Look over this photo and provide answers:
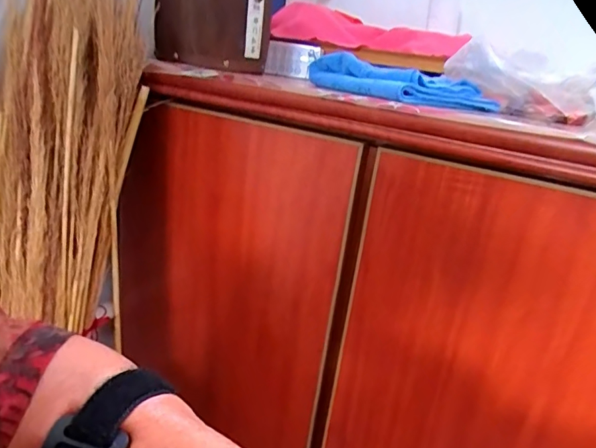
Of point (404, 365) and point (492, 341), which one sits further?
point (404, 365)

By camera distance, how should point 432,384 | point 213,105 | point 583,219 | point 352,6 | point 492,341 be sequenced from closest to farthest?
point 583,219 < point 492,341 < point 432,384 < point 213,105 < point 352,6

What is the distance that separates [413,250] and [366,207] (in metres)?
0.071

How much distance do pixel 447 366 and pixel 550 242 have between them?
0.594 feet

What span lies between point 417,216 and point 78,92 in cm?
40.2

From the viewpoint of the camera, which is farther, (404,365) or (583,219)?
(404,365)

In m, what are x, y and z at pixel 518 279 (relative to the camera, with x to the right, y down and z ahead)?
(0.220, 0.055, 0.458)

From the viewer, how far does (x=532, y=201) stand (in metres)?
0.435

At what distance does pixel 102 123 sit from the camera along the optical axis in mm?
544

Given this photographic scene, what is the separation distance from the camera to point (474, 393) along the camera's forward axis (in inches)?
19.97

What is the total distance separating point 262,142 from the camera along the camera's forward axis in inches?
22.24

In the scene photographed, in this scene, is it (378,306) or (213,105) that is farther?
(213,105)

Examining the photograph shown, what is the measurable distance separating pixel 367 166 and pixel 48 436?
397 mm

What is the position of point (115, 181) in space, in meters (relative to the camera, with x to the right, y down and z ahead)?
(-0.225, -0.053, 0.577)

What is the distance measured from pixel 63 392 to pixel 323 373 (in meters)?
0.442

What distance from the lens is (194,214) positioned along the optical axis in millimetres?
657

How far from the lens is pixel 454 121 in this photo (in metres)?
0.431

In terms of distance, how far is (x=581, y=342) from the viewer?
444 mm

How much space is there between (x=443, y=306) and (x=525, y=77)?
279 millimetres

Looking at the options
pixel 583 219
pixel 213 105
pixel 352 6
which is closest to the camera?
pixel 583 219

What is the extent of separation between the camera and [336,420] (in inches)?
23.89

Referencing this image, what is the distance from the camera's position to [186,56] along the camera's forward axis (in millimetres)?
619

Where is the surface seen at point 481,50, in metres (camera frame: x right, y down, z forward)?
(0.221, -0.209, 0.555)
